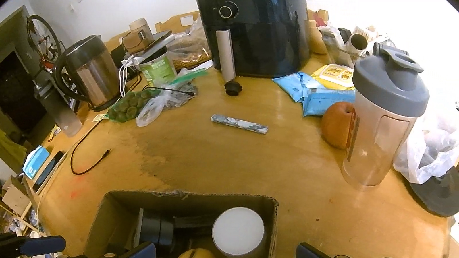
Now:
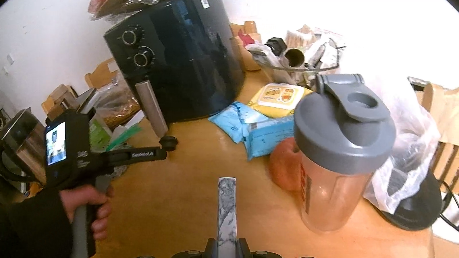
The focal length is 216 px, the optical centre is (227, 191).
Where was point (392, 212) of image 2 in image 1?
[421, 183]
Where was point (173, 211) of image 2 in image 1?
[225, 140]
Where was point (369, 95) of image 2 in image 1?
[410, 59]
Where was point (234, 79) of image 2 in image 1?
[301, 54]
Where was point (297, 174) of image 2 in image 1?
[346, 129]
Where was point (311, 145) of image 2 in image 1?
[366, 82]
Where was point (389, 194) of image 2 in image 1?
[420, 166]
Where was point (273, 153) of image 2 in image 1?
[327, 111]
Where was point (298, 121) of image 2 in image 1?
[358, 67]
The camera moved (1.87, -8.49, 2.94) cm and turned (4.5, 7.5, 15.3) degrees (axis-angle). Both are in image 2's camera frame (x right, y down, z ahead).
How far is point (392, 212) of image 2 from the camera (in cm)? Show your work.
Match in image 1: (421, 183)
Lens distortion: too large to triangulate
Depth by eye: about 20.7 cm
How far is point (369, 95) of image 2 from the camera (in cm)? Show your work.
Match in image 1: (410, 59)
Lens distortion: too large to triangulate
Depth by eye: about 11.2 cm
